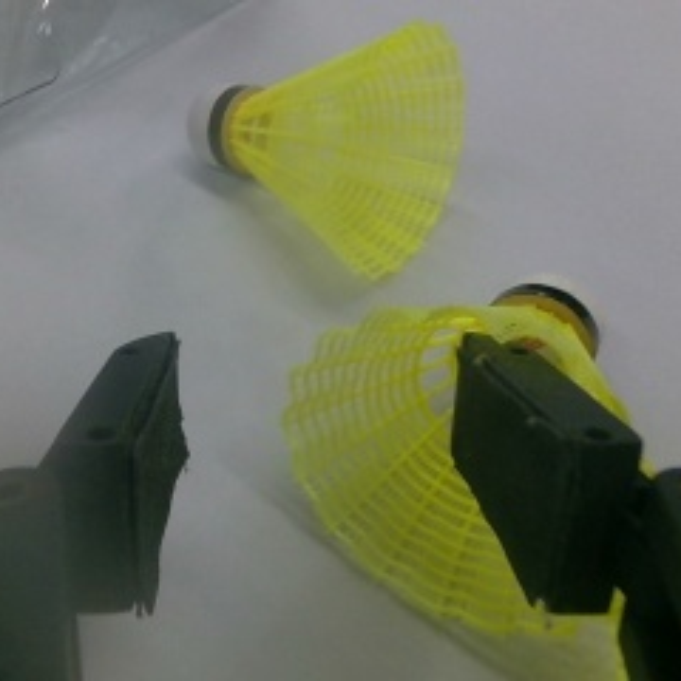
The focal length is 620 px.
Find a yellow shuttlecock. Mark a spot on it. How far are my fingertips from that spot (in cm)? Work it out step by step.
Where the fingertips would meet: pixel (311, 386), depth: about 11.2 cm
Yellow shuttlecock: pixel (344, 134), depth: about 18.1 cm
Ahead = object depth - fingertip depth = 18.1 - 11.2 = 6.9 cm
Right of the fingertips: about 1.6 cm
Down from the fingertips: about -6.9 cm
Straight-line distance = sqrt(ahead^2 + right^2 + down^2) = sqrt(6.9^2 + 1.6^2 + (-6.9)^2) = 9.9 cm
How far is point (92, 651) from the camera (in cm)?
11.8
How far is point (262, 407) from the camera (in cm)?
15.0
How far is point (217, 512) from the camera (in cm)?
13.5
